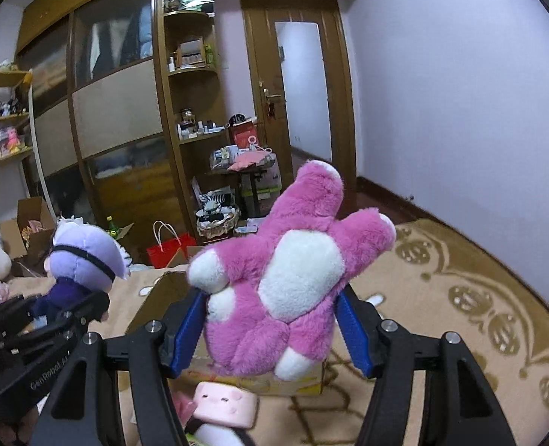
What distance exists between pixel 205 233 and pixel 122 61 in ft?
4.130

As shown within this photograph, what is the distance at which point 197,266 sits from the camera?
97mm

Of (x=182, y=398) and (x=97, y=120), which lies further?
(x=97, y=120)

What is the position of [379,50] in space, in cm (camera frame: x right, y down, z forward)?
(83.7, -136.0, 131.5)

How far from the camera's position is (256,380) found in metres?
0.221

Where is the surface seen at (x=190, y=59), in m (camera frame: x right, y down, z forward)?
(-0.549, -1.065, 1.169)

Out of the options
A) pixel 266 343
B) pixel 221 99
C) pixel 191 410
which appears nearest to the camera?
pixel 266 343

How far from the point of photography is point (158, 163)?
1.328 meters

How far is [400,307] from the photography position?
13.21 inches

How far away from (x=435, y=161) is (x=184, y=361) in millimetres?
1612

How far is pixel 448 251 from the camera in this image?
1.464ft

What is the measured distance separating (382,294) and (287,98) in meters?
1.913

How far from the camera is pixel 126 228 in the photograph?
112.1cm

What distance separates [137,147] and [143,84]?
43.0 centimetres

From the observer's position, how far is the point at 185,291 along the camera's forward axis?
14.07 inches

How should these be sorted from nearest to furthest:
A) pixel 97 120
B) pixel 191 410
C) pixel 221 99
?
1. pixel 191 410
2. pixel 97 120
3. pixel 221 99

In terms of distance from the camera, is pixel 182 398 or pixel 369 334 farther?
pixel 182 398

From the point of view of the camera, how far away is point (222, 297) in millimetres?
96

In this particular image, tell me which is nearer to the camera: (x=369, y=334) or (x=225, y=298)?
(x=369, y=334)

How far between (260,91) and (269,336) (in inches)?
78.28

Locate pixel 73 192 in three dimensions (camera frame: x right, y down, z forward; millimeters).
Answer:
(-1523, -228, 1256)

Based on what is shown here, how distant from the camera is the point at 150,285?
492mm

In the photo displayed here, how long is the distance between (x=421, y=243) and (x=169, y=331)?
0.576 metres
